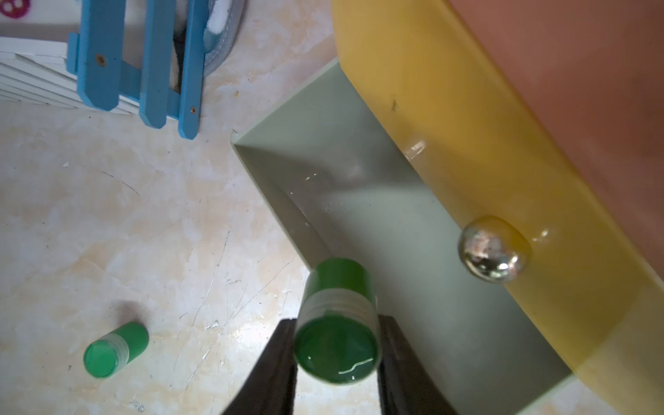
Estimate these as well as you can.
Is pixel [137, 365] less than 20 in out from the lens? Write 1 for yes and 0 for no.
1
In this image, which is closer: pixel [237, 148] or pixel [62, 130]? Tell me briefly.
Looking at pixel [237, 148] and pixel [62, 130], the camera sits closer to pixel [237, 148].
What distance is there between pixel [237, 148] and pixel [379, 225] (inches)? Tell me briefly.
The direct distance between pixel [237, 148] and pixel [379, 225] works out to 5.7 in.
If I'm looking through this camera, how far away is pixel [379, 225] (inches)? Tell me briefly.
In this image, the depth of pixel [379, 225] is roughly 8.9 in.
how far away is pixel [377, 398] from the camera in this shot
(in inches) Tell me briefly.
Relative to the camera, pixel [377, 398] sits at a depth of 9.0 in.
